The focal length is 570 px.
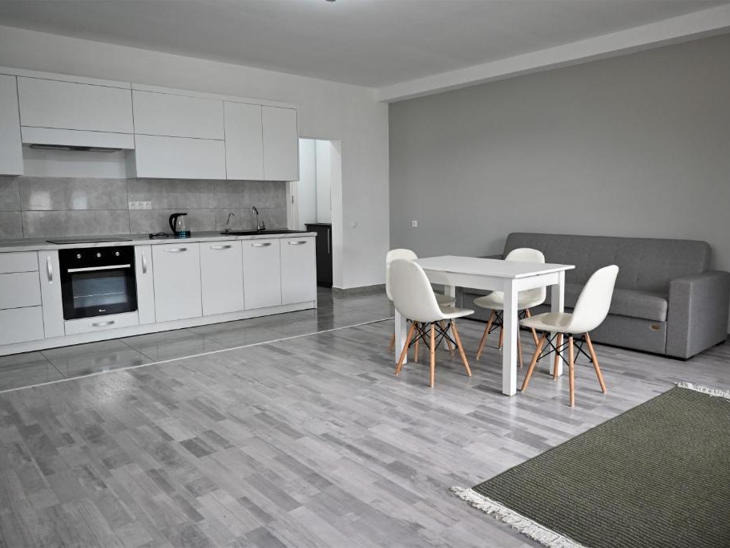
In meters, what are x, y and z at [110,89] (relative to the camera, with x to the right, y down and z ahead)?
(-2.35, -1.70, 5.31)

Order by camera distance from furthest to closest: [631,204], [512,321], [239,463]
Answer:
[631,204] → [512,321] → [239,463]

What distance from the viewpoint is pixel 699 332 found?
4.39 metres

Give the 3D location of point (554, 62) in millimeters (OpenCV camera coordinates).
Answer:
(1928, -2147, 5704)

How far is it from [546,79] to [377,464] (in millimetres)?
4902

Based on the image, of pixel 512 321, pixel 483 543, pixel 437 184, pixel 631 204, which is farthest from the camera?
pixel 437 184

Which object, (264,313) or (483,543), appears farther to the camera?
(264,313)

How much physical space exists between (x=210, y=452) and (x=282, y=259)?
3.59 metres

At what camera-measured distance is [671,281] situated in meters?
4.39

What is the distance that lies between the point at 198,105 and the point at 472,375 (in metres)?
3.93

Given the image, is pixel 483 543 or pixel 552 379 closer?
pixel 483 543

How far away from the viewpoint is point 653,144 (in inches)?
207

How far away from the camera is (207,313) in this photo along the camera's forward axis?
5.84m

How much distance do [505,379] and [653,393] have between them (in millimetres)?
986

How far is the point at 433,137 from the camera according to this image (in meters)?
7.43

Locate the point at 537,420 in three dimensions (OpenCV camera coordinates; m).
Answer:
(0.99, 0.84, 3.23)

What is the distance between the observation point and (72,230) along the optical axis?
18.2 feet

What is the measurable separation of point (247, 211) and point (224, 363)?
8.75ft

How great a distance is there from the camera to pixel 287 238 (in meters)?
6.37

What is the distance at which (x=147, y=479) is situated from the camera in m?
2.64

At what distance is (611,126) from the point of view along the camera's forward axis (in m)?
5.57

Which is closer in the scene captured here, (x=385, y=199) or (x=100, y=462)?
(x=100, y=462)

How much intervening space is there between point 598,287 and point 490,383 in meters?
1.00
